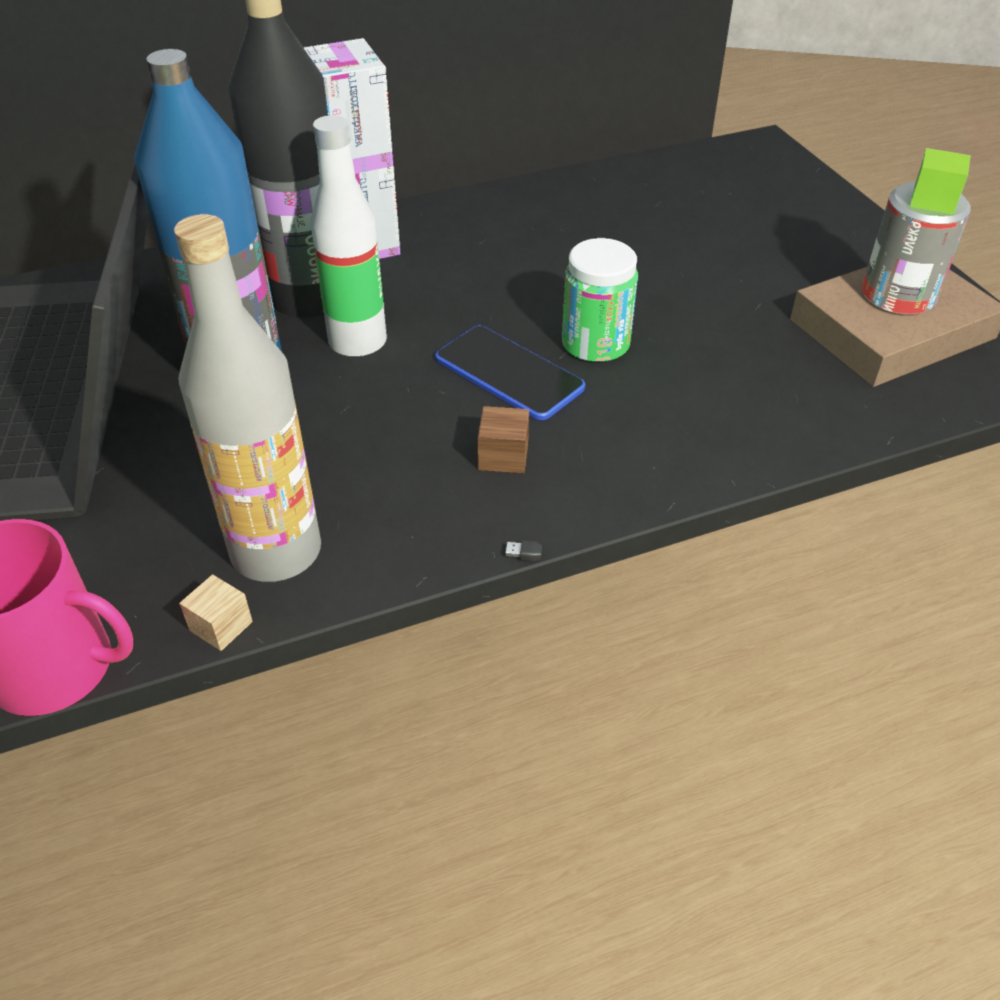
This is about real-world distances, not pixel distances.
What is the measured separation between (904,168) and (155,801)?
2699 mm

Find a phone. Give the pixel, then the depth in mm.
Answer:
(510, 372), 1000 mm

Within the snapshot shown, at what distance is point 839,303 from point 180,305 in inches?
25.30

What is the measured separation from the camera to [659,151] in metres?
1.333

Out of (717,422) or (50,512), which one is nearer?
(50,512)

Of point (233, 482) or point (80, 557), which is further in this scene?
point (80, 557)

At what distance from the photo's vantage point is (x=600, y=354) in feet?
3.314

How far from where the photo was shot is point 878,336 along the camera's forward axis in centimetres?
99.3

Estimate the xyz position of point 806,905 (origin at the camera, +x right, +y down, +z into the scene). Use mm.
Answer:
(452, 598, 1501)

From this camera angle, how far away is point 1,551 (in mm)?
735

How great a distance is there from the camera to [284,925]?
1.481 meters

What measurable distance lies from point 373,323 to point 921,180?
20.91 inches

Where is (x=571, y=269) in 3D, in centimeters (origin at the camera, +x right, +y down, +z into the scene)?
(6.8, -21.9, 96.8)

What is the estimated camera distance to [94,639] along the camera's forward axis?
0.743 metres

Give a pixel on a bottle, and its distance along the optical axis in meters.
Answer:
(280, 151), 0.944 meters

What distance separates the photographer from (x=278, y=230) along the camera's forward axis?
1.005m

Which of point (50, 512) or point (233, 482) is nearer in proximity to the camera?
point (233, 482)

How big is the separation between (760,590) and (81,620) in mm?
1434

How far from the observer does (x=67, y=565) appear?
2.286 ft
